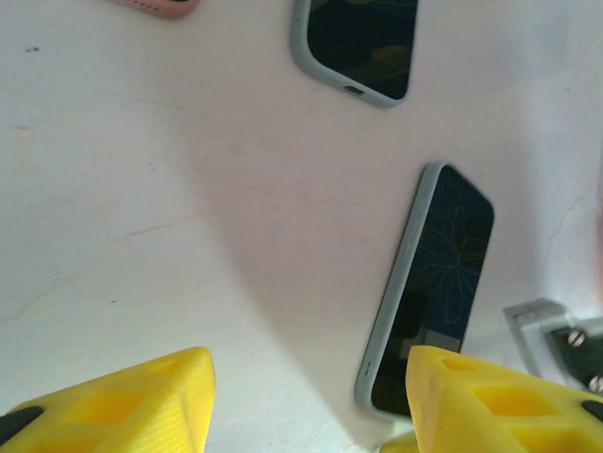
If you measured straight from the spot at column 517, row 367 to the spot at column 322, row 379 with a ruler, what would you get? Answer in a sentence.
Measured point to point, the spot at column 517, row 367 and the spot at column 322, row 379 are 21.0 cm apart.
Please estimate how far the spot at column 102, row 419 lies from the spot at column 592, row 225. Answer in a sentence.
The 3D distance between the spot at column 102, row 419 and the spot at column 592, row 225 comes to 48.5 cm.
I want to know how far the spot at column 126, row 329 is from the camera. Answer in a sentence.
Measured from the camera, the spot at column 126, row 329 is 13.3 cm away.
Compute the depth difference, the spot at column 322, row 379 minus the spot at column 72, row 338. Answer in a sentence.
The camera's distance to the spot at column 322, row 379 is greater than its distance to the spot at column 72, row 338 by 6.2 cm.
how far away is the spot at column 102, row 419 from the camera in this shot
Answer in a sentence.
Relative to the camera, the spot at column 102, row 419 sits at a depth of 7.0 cm.
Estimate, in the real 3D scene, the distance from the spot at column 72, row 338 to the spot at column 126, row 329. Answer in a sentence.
The spot at column 72, row 338 and the spot at column 126, row 329 sit about 1.7 cm from each other.
